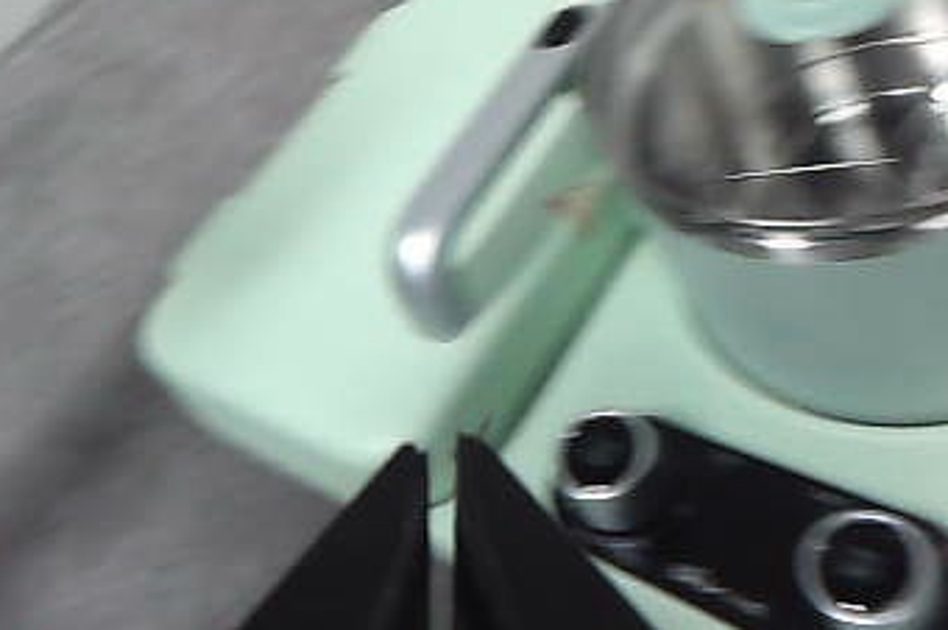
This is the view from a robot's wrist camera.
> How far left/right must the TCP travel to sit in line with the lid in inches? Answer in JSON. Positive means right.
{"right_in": 4.9}
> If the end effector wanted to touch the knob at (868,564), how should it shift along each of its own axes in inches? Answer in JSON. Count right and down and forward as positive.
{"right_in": 4.4, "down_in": 5.5, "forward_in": 6.6}
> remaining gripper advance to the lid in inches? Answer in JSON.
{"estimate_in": 9.0}
